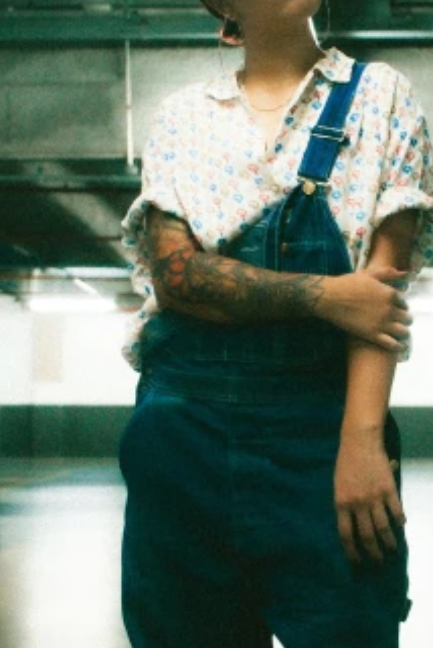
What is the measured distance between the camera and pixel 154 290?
6.08 ft

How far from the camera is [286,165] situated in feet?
5.96

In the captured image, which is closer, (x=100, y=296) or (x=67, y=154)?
(x=67, y=154)

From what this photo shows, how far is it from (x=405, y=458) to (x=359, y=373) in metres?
22.5

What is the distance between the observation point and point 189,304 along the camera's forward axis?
5.81 feet

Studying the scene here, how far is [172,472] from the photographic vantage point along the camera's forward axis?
1.78 meters

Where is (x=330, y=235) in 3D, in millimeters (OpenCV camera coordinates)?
(156, -119, 1789)

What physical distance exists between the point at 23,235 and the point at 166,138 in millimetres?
15490

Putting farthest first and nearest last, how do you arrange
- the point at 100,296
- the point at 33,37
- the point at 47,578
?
1. the point at 100,296
2. the point at 33,37
3. the point at 47,578

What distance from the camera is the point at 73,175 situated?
41.5 ft

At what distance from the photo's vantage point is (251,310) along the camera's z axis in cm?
173

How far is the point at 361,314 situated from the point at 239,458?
0.82ft

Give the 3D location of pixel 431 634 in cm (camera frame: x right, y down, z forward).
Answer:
(84, 122, 512)

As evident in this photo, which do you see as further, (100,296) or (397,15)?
(100,296)

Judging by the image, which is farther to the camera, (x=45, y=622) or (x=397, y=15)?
(x=397, y=15)

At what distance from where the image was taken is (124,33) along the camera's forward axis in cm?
856

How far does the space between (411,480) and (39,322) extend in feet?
37.8

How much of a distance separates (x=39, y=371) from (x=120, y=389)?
165 centimetres

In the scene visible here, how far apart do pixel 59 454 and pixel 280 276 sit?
2422 centimetres

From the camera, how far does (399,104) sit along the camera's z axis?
6.02ft

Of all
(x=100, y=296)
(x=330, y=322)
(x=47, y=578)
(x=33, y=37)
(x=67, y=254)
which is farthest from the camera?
(x=100, y=296)

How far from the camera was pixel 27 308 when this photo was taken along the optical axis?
25.6 metres

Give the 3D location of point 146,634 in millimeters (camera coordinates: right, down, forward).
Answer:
(-96, 428, 1823)
